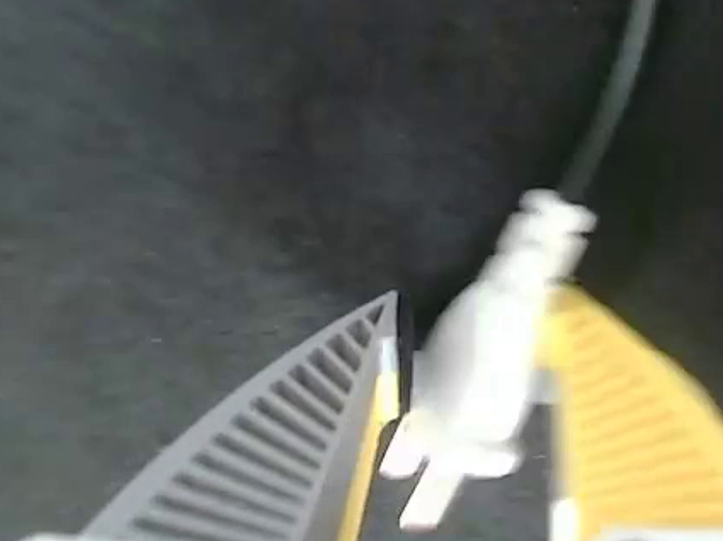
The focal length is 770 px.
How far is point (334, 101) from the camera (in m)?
0.11
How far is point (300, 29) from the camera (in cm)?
10.9
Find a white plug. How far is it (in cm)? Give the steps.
Location: (477, 361)
Edge pixels: (428, 342), (534, 380)
Span in the image = sqrt((534 - 428)**2 + (380 - 342)**2) = 113 px
Real span ~ 1.7 cm
Depth = focal length * real span / span in the image = 770 * 1.7 / 113 = 11.6 cm
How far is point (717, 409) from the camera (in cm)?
12.9
